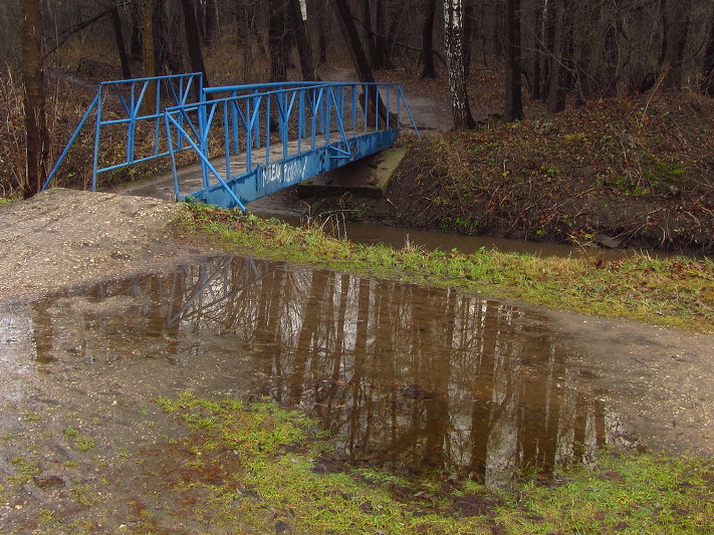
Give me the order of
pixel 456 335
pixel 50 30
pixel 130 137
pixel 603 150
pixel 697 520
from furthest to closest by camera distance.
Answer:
pixel 50 30
pixel 603 150
pixel 130 137
pixel 456 335
pixel 697 520

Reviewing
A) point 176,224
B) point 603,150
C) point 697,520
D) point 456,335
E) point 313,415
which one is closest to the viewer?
point 697,520

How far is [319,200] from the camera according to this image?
14.8 metres

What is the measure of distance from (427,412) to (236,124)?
287 inches

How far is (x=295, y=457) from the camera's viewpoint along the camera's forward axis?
12.5 feet

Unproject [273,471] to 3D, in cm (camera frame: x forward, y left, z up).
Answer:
(366, 43, -103)

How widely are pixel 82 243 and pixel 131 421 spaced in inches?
148

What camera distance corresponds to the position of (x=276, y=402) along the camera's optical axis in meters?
4.46

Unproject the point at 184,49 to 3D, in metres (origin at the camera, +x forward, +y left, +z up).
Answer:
(21.93, 5.48, 6.91)

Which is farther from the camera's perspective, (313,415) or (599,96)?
(599,96)

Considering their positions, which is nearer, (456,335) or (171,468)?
(171,468)

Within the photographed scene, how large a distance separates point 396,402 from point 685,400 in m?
1.87

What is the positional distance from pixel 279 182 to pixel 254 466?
7.59 meters

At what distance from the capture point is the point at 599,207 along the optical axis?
1277 cm

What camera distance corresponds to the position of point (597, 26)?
14948 mm

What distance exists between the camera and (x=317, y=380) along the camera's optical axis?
4.81 metres

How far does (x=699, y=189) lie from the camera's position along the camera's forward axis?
1265 centimetres

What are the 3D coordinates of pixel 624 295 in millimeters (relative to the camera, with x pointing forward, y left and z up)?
(6964, -2534, -258)

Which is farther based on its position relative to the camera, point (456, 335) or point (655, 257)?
point (655, 257)

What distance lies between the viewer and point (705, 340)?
19.1ft

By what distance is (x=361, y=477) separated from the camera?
3.70 m

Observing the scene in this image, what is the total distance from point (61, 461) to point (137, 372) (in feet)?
3.70

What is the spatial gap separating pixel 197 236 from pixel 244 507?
512cm
